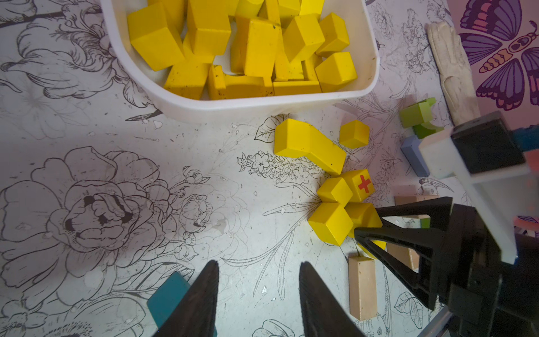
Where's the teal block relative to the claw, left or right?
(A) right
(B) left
B

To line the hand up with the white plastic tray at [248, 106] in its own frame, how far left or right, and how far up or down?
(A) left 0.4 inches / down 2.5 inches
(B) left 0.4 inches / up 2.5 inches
B

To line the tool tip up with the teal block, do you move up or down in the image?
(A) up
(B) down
B

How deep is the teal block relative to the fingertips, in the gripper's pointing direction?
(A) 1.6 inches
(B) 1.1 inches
B

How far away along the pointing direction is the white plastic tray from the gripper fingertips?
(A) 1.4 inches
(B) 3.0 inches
B

